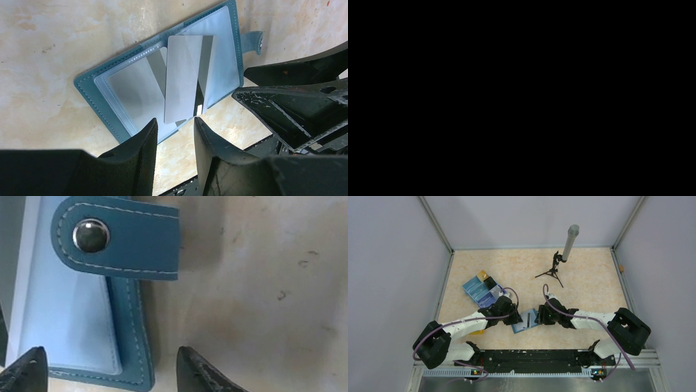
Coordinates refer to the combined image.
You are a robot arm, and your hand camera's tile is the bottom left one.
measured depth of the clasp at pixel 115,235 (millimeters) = 117
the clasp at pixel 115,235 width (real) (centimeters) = 2
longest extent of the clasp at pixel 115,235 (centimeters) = 4
